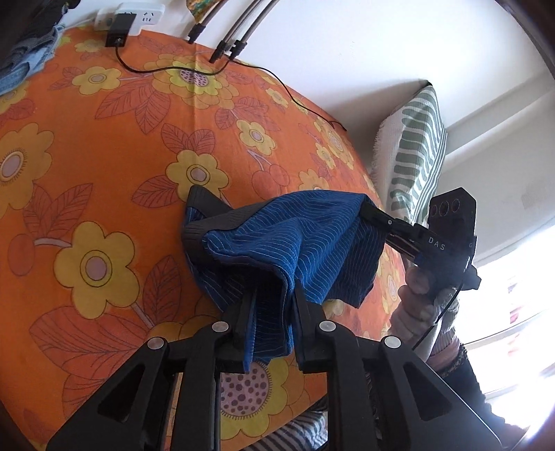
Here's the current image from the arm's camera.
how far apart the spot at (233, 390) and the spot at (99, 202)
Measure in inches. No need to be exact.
The distance is about 7 in.
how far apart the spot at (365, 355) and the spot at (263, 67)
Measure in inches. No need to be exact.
The distance is about 23 in.
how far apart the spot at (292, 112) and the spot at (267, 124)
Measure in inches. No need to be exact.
The distance is about 5 in.
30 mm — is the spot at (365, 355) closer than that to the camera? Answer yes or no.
No
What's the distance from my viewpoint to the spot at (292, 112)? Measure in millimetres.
That's 425 mm.
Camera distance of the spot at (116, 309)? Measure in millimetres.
It's 112 mm away.
